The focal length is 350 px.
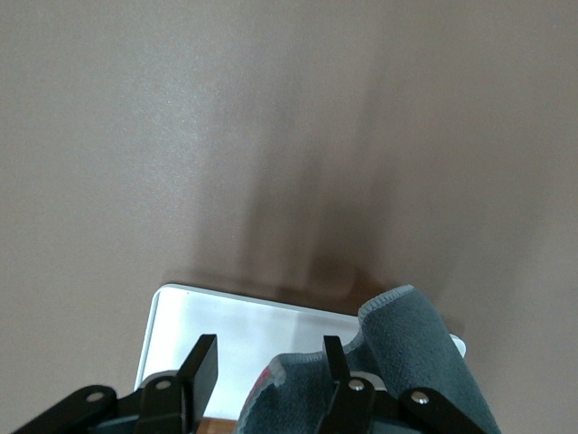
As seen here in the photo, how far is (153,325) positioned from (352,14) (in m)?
0.251

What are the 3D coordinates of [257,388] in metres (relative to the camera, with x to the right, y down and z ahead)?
(-0.015, 0.075, 0.157)

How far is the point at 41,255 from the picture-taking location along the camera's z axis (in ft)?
0.752

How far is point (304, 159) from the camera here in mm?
242

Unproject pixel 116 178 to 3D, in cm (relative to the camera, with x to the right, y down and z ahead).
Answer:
(-11.4, -2.8, 22.8)

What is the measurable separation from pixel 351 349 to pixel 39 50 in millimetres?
256

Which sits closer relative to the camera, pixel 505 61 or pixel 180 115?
pixel 180 115

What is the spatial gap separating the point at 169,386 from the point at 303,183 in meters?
0.161

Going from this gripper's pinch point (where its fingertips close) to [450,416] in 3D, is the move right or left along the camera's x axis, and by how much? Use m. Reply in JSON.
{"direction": "right", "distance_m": 0.055}

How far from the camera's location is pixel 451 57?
0.244m

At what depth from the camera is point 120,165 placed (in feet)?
0.744

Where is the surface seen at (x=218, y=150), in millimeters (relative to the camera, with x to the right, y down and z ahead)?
(-49, -47, 233)

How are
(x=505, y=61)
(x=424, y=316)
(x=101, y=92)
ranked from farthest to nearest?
(x=505, y=61), (x=101, y=92), (x=424, y=316)

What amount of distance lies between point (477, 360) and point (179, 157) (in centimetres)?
28.4

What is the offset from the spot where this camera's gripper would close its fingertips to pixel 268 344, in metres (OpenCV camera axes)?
(-0.007, 0.029, 0.094)

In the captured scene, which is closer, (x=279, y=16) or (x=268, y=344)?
(x=279, y=16)

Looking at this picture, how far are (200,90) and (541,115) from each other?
24.9 centimetres

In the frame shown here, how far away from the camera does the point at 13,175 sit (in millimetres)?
219

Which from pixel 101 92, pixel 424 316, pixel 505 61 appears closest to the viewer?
pixel 424 316

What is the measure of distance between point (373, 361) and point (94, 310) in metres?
0.189

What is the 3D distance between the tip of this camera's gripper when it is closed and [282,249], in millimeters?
96

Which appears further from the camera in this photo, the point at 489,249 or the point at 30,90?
the point at 489,249

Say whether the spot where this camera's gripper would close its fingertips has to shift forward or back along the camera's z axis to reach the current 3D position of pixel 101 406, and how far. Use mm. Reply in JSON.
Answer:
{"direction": "back", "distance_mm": 62}

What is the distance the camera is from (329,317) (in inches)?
10.26

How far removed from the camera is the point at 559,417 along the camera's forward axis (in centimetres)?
31.0

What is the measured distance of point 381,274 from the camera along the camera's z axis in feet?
0.867

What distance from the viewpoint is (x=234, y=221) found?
24.3 centimetres
